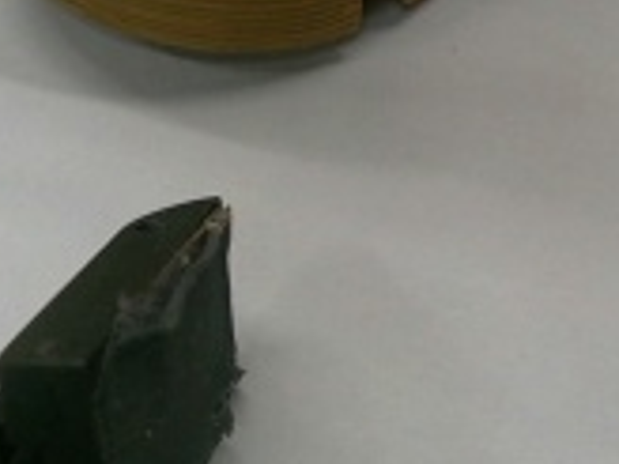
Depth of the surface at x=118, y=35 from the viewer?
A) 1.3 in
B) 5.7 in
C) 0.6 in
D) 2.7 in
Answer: B) 5.7 in
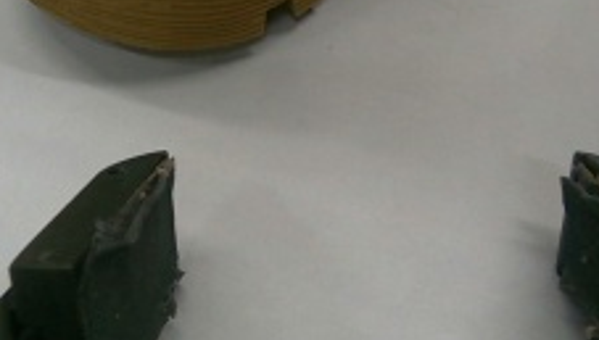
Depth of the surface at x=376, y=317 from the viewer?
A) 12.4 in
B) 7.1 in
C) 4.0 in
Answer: C) 4.0 in
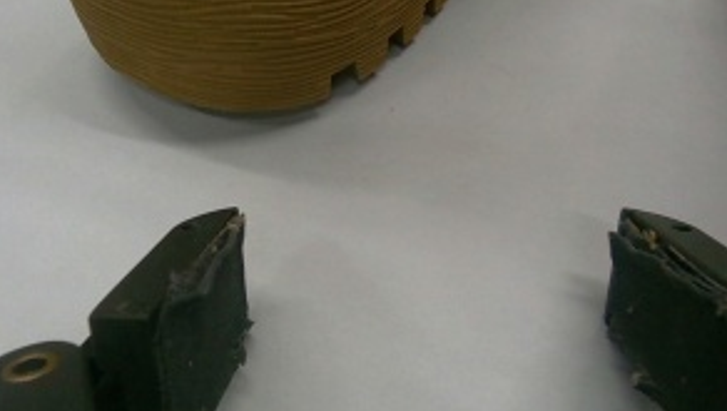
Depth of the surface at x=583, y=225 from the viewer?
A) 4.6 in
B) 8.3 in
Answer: A) 4.6 in
